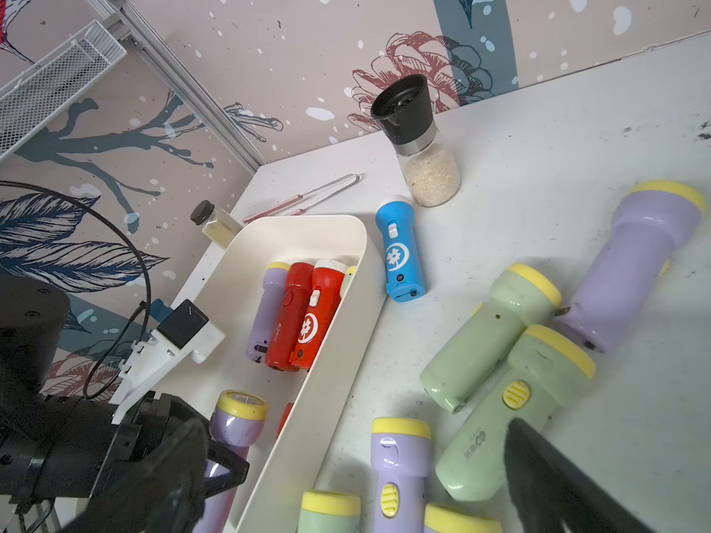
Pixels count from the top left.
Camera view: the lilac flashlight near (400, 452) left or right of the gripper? That's right.
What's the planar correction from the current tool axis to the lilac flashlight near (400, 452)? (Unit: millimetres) You'd move 30 mm right and 116 mm down.
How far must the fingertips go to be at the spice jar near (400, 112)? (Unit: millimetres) About 271 mm.
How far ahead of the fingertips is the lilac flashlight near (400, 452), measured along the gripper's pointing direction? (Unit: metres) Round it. That'd be 0.07 m.
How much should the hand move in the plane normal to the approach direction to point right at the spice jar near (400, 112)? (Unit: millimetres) It's 41 mm right and 81 mm up in the gripper's frame.
